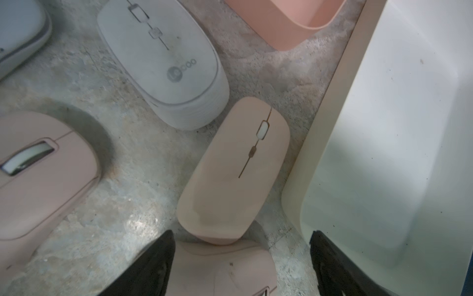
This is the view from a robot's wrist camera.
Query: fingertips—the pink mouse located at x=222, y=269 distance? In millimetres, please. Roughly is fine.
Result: 33 millimeters
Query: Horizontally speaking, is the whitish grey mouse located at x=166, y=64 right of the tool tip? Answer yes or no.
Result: No
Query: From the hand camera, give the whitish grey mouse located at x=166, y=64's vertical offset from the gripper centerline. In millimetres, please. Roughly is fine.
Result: Up: 84 millimeters
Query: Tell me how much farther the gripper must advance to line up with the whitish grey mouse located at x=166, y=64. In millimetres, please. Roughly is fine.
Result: 48 millimeters
